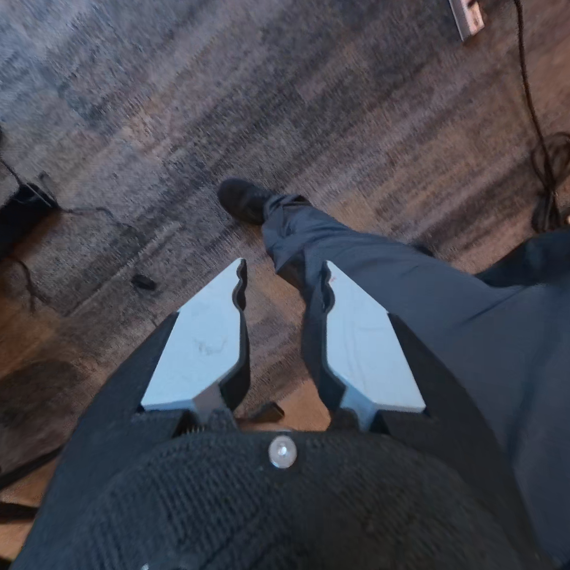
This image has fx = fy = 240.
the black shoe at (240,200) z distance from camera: 66.3 cm
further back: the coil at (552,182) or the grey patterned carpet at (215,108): the coil
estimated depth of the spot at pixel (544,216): 82.6 cm
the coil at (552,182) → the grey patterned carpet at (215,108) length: 108.5 cm
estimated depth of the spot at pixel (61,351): 81.8 cm
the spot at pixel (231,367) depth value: 7.2 cm
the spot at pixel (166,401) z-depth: 6.3 cm
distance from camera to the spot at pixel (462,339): 17.4 cm
